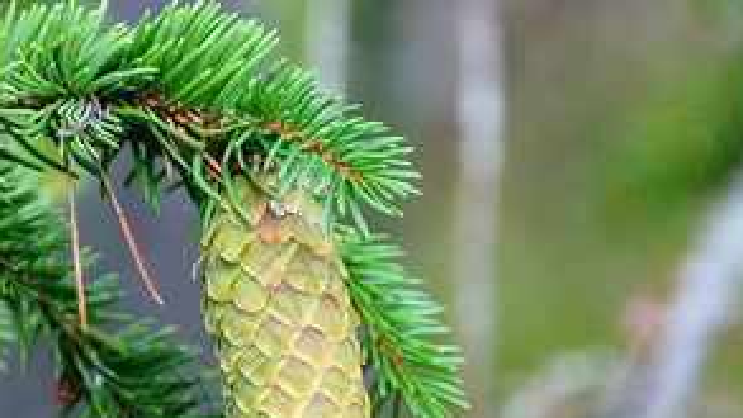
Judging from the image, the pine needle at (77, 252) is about 1.5 inches long.
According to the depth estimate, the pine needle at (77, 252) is 15.3 inches from the camera.
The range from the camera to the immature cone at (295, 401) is 14.7 inches.
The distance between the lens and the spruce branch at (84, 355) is 16.9 inches.
